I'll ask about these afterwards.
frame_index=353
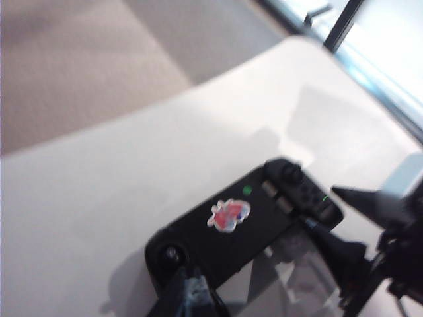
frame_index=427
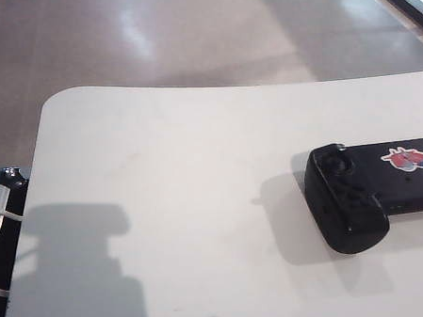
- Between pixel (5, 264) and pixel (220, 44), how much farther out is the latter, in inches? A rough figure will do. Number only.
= 71
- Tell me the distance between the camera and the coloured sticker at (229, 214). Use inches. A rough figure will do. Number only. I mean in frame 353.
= 13
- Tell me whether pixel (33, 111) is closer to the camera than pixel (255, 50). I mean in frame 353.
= yes
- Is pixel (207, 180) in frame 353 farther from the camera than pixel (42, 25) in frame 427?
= no
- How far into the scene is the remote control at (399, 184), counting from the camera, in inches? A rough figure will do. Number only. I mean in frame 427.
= 15
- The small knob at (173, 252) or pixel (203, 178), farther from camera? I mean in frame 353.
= pixel (203, 178)
